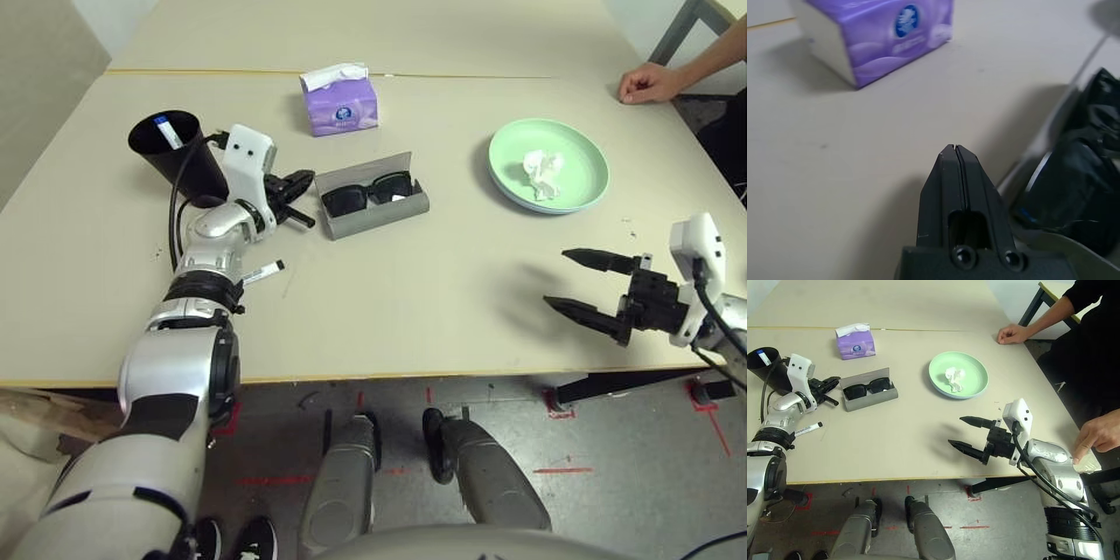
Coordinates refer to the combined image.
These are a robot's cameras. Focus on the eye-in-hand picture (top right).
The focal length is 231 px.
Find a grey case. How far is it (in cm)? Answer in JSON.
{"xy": [1021, 175], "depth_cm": 14.9}
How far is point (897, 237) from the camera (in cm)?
12.7
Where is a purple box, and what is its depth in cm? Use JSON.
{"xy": [887, 38], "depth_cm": 19.0}
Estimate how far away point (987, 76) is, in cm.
21.6
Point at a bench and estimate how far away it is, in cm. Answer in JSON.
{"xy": [880, 133], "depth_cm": 17.4}
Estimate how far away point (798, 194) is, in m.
0.145
